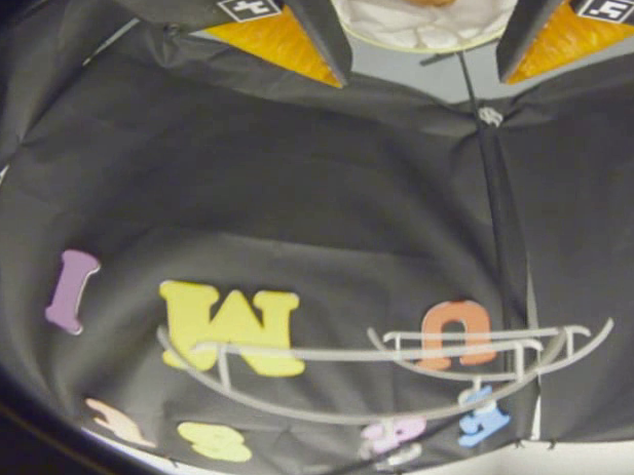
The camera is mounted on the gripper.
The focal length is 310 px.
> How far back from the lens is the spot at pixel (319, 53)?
10.7 centimeters
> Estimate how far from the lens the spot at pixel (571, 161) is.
78.2 centimeters
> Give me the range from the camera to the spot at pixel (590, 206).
71.3 centimeters
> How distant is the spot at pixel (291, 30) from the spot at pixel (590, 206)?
108.0 centimeters
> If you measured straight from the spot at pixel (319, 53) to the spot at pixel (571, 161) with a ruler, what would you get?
112.3 centimeters
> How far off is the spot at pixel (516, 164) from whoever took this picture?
88.6 centimeters
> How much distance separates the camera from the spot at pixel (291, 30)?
8.7 centimeters
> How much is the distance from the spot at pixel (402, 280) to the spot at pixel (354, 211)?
26.0 centimeters
